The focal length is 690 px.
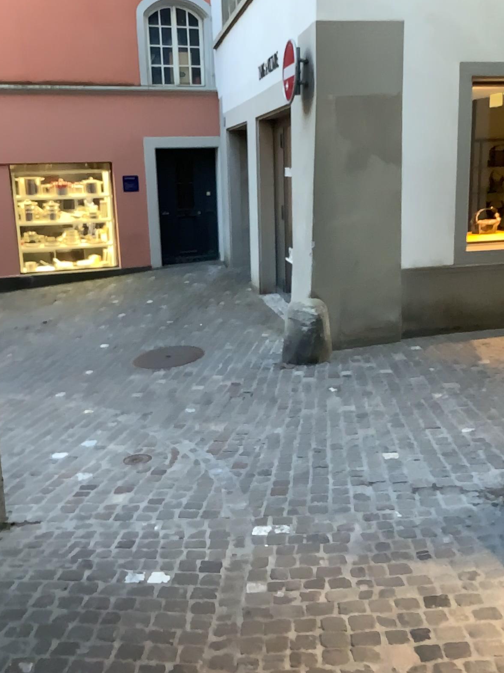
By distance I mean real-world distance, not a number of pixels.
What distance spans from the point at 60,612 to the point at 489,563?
5.45 feet

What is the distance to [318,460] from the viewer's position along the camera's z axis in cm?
409

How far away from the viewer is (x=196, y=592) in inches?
106

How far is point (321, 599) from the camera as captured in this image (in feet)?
8.57

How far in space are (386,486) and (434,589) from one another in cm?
105

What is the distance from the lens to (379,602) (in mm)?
2562

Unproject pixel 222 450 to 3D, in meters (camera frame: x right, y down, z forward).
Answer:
(-0.19, 0.72, 4.34)

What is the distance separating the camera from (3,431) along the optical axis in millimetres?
4763

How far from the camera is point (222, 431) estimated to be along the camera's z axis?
467cm

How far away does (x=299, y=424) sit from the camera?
15.4 ft

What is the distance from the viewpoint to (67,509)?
353cm

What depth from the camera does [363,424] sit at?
15.1 ft

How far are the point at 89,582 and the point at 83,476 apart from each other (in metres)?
1.27

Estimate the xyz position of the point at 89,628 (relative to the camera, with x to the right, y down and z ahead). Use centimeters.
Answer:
(-56, 101, 243)

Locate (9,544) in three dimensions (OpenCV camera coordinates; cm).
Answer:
(-108, 93, 312)
